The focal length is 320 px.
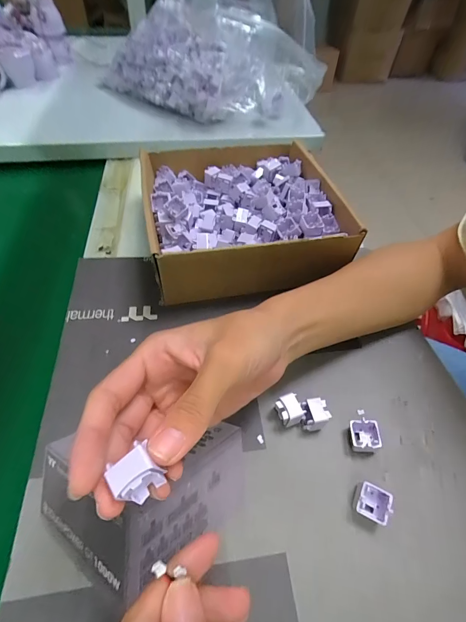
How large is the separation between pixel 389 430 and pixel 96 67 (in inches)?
32.73

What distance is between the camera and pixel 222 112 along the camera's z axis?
0.505 meters

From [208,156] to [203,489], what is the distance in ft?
1.265

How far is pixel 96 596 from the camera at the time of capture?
0.188 m

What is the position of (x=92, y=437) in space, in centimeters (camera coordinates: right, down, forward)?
(-6.5, 5.8, 14.7)

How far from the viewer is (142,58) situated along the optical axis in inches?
20.73

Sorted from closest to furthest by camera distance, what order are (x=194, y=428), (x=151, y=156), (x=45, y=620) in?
(x=194, y=428), (x=45, y=620), (x=151, y=156)

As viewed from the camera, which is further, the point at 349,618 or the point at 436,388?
the point at 436,388

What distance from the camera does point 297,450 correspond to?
0.807ft

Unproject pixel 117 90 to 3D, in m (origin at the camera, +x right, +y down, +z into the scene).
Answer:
(-0.214, -0.409, 0.587)

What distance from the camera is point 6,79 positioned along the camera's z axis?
577 mm

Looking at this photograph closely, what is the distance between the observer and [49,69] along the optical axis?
2.063 feet

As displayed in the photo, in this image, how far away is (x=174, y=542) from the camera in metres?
0.207

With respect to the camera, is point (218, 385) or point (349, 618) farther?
point (349, 618)

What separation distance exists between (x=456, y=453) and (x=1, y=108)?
2.717ft

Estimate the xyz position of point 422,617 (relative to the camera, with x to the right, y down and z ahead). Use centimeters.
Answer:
(11.5, 18.5, 19.5)

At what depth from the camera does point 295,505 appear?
226mm

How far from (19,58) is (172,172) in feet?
1.451

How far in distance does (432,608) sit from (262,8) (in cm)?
75.9

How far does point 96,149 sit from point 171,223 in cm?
25.1

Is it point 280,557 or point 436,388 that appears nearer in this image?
point 280,557

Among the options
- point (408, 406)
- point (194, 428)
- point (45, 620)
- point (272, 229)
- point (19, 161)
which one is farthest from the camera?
point (19, 161)

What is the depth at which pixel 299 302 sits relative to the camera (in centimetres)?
23.7
